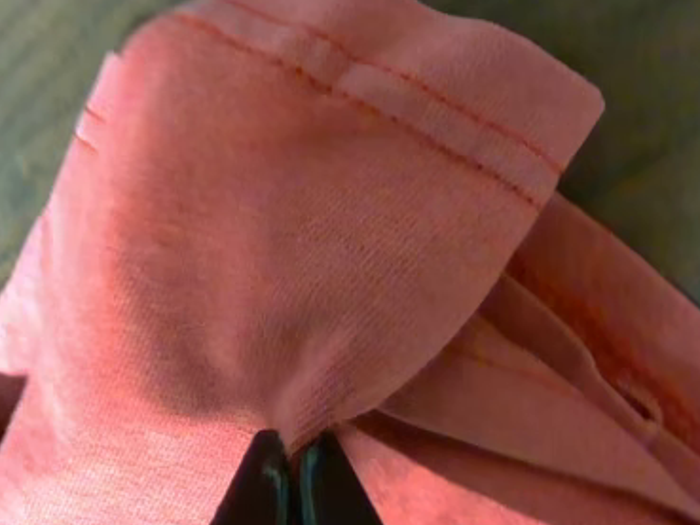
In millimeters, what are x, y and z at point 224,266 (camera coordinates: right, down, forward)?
(-20, 1, 96)

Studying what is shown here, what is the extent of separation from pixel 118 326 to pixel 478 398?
0.060m

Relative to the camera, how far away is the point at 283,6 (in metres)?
0.093

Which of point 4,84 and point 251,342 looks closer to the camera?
point 251,342

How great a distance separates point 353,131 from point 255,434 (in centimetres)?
4.7

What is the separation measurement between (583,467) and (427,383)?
28 millimetres

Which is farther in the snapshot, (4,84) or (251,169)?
(4,84)

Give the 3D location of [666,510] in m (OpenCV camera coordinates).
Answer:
(0.051, 0.040, 0.105)

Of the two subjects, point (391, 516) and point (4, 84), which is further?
point (4, 84)

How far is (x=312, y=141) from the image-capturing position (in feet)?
0.306

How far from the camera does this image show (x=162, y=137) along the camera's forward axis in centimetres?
9.4

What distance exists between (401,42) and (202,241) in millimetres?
43

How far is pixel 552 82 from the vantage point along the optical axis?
9.1cm

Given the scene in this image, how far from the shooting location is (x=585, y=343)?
104 mm

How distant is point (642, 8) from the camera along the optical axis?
9.1 cm

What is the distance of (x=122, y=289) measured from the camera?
9.7cm

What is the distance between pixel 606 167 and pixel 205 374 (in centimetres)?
7.0

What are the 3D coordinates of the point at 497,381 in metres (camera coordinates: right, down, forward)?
(0.024, 0.020, 0.105)

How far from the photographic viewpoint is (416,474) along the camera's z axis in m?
0.105

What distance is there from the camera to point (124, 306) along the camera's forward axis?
0.098 meters
